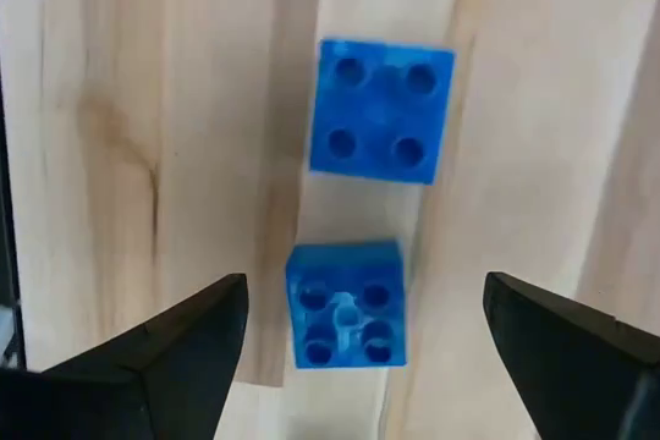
wrist-cam fingertip alignment to the blue block at (383,81): 0.0 inches to the right; 2.1 inches up.
wrist-cam fingertip alignment to the tiny blue brick at (345,276): 0.3 inches to the left; 0.2 inches up.
depth of the tiny blue brick at (345,276): 4.1 inches.
